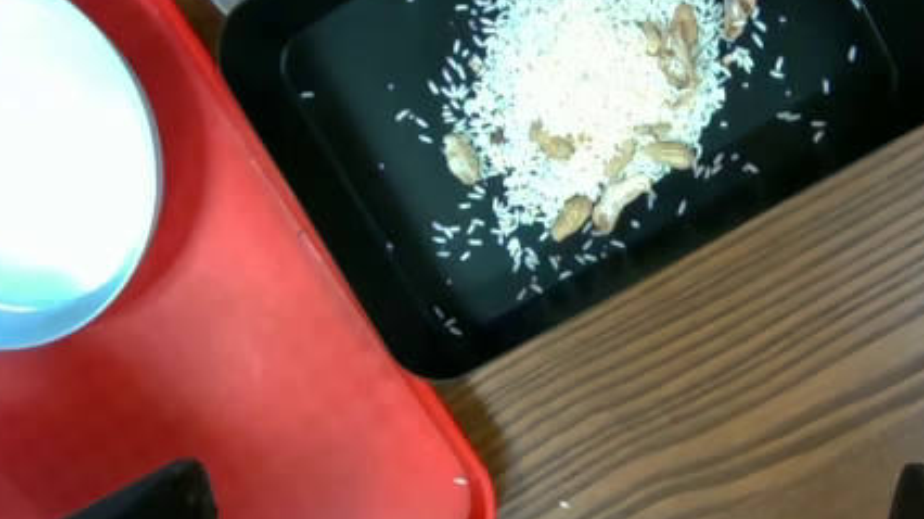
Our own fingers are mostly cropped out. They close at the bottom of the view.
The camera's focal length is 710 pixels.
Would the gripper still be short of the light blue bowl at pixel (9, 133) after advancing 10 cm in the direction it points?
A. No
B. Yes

B

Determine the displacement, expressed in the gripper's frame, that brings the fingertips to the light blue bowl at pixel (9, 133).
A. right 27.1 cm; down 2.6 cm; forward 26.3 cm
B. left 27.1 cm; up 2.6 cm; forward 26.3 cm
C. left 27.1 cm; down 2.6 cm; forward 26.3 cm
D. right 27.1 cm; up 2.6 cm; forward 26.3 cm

C

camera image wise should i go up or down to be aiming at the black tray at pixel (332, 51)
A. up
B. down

A

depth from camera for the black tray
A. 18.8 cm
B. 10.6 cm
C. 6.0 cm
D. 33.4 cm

D

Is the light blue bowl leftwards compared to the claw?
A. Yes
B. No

A

